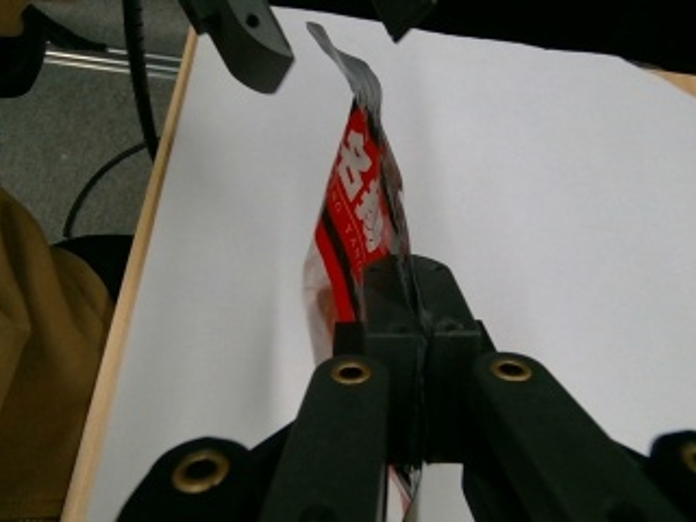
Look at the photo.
The estimated depth of the packet at [359, 205] from the camera is 120 millimetres.
The range from the camera to pixel [612, 418] is 285 millimetres.
Between pixel [201, 231] and pixel [38, 166], the one that lies farther from the camera is pixel [38, 166].
From the lens, pixel [96, 344] is about 306 millimetres away.
Along the camera's viewing axis, pixel [481, 377] is 69 millimetres out.
As the crow flies, pixel [612, 418] to the packet at [359, 205] is 256 millimetres.
The estimated depth of pixel [512, 227] from the camera is 344 millimetres.
